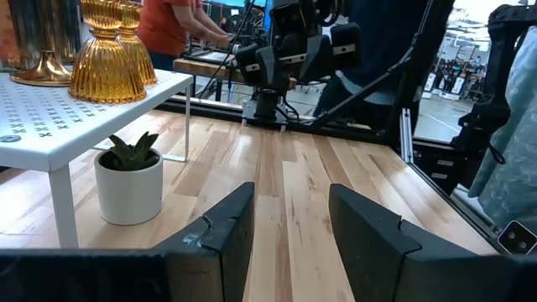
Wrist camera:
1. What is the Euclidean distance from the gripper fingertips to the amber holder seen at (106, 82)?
Approx. 241 millimeters.
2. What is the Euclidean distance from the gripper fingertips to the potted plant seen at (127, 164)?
Approx. 280 millimeters.
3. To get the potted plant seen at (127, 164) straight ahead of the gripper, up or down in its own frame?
Down.
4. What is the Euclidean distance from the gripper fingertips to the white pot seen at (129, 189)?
Approx. 271 millimeters.
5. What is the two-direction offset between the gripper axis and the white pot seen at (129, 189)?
Left by 176 millimeters, down by 91 millimeters.
